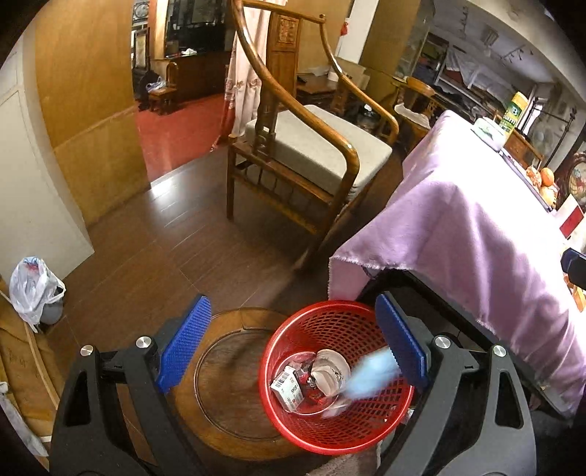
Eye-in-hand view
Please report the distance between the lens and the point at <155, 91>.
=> Its depth is about 203.7 centimetres.
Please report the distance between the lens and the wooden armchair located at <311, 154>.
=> Its depth is about 64.6 centimetres.
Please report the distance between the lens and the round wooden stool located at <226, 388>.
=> Its depth is about 32.1 centimetres.
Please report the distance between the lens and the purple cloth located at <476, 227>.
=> Its depth is about 15.5 centimetres.
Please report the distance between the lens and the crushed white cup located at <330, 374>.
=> Its depth is about 30.8 centimetres.
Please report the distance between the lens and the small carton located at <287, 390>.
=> Its depth is about 27.2 centimetres.
